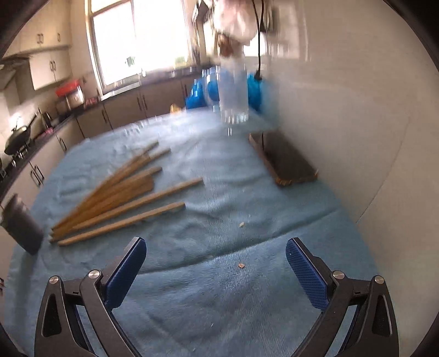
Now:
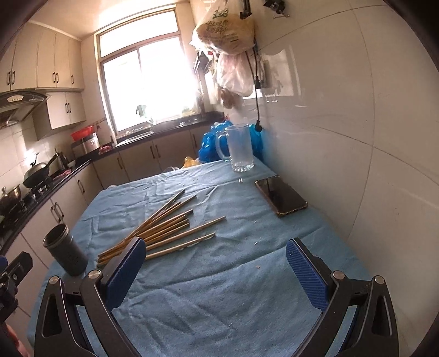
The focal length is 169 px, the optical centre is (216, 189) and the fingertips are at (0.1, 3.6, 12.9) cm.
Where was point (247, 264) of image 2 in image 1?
[226, 258]
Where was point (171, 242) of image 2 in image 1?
[126, 212]
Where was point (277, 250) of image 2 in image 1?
[273, 241]
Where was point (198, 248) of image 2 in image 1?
[158, 224]
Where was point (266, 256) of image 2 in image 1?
[255, 249]
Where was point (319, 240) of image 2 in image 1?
[331, 231]
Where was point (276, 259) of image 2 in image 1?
[270, 258]
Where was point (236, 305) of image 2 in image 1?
[202, 325]
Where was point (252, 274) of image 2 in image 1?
[230, 279]
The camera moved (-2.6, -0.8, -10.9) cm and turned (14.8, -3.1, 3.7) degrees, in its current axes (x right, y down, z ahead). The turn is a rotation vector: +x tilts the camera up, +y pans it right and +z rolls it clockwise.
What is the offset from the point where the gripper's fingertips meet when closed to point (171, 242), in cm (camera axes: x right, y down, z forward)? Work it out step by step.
Match in image 1: (126, 212)
Lens distortion: too large to triangulate
Depth by eye ≈ 32.5 cm
Right of the camera ≈ -9.1 cm
Down from the camera ≈ 10.8 cm
From the fingertips = (right, down, depth) − fingertips = (-9.1, 10.8, 32.5) − (0.1, 3.6, 12.9) = (-9.2, 7.2, 19.6) cm
Is that point where the fingertips would close? no
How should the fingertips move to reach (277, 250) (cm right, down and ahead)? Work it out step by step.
Match in image 1: (273, 241)
Lens distortion: too large to triangulate
Depth by eye ≈ 26.3 cm
Right of the camera ≈ 10.6 cm
Down from the camera ≈ 10.5 cm
From the fingertips = (right, down, depth) − fingertips = (10.6, 10.5, 26.3) − (0.1, 3.6, 12.9) = (10.5, 6.9, 13.4) cm
Is that point where the fingertips would close? no
